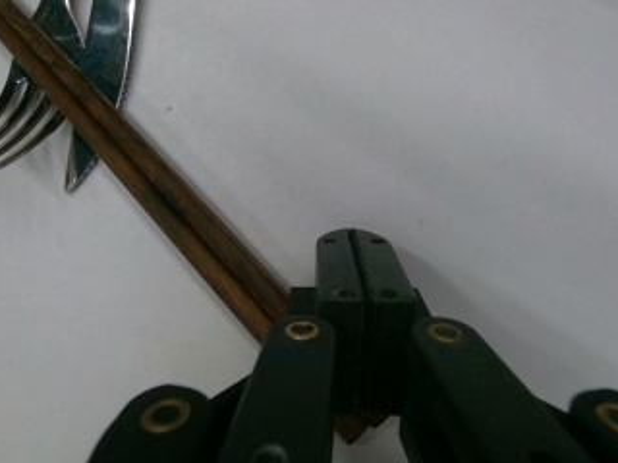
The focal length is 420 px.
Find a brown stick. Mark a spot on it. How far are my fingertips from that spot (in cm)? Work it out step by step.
Where the fingertips would meet: at (339, 256), depth ≈ 11.2 cm
Brown stick: at (234, 272), depth ≈ 11.3 cm
Forward = object depth - fingertip depth = 11.3 - 11.2 = 0.1 cm
Right of the fingertips ≈ -2.8 cm
Down from the fingertips ≈ 0.5 cm
Distance = sqrt(forward^2 + right^2 + down^2) = sqrt(0.1^2 + (-2.8)^2 + 0.5^2) = 2.8 cm
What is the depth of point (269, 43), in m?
0.135
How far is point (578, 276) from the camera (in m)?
0.117
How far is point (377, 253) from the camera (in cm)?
8.8
